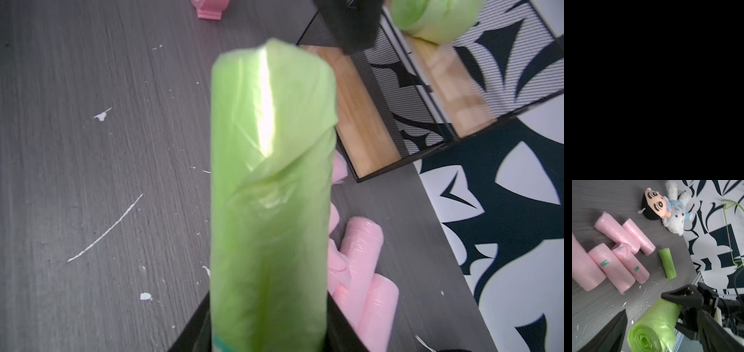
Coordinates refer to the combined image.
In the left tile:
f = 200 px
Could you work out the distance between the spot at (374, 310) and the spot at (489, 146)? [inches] 16.4in
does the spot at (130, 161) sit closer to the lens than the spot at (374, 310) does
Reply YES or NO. YES
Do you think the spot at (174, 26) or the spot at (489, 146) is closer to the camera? the spot at (174, 26)
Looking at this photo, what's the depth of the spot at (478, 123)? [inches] 10.6in
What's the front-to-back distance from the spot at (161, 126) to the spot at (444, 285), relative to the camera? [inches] 5.9in
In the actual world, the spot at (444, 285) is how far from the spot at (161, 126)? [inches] 22.7in
